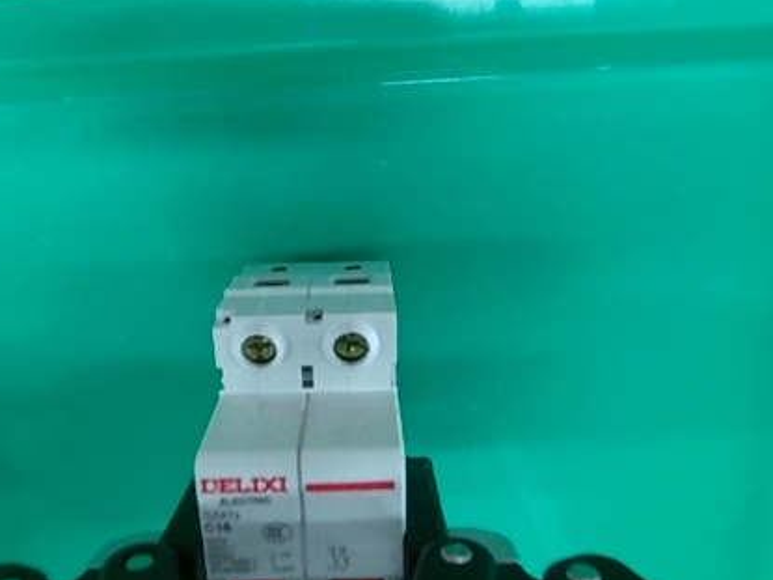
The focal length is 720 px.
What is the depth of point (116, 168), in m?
0.179
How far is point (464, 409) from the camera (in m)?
0.203
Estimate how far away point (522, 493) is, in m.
0.212
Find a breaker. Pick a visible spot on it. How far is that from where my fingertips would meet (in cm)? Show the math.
Where the fingertips would meet: at (314, 496), depth ≈ 16.4 cm
Breaker: at (302, 483), depth ≈ 12.7 cm
Ahead = object depth − fingertip depth = 12.7 − 16.4 = -3.7 cm
Right of the fingertips ≈ 0.0 cm
Down from the fingertips ≈ -1.6 cm
Straight-line distance = √(ahead² + right² + down²) = √((-3.7)² + 0.0² + (-1.6)²) = 4.0 cm
